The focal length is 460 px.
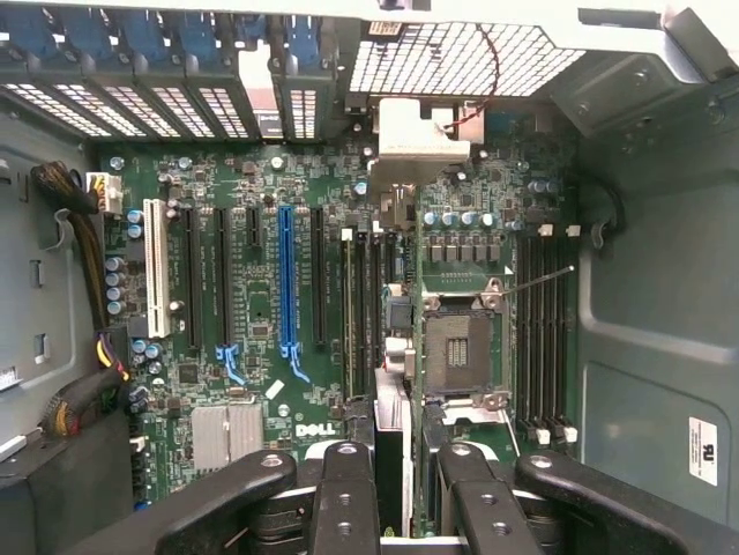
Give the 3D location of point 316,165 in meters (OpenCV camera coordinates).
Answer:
(-0.034, -0.078, 0.302)

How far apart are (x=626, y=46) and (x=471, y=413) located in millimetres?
229

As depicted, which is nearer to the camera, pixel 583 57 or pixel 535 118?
pixel 583 57

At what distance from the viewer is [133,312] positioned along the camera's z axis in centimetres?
29.0

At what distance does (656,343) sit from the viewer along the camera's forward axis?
25.9 centimetres

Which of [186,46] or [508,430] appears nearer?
[186,46]

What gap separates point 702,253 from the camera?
0.750ft

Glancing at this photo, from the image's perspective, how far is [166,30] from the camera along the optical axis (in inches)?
7.06

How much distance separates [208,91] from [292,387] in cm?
18.8

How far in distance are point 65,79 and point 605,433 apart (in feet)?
1.182

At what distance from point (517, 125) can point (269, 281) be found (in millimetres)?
201

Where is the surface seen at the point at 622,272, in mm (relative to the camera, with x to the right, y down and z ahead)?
(163, -7, 289)

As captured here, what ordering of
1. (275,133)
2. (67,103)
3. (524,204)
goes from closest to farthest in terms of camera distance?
(67,103), (275,133), (524,204)

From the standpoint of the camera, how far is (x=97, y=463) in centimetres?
23.5

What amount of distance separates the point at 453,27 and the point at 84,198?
0.648ft

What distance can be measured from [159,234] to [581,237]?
0.938ft

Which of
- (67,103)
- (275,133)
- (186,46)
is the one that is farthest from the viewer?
(275,133)

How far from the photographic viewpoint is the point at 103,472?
0.240 m

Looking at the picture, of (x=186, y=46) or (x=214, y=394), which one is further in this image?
(x=214, y=394)

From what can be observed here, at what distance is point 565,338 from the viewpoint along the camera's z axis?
326 mm

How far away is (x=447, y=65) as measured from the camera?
231 mm

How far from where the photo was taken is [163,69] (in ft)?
0.610

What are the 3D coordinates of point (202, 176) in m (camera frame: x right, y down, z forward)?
(-0.107, -0.069, 0.292)
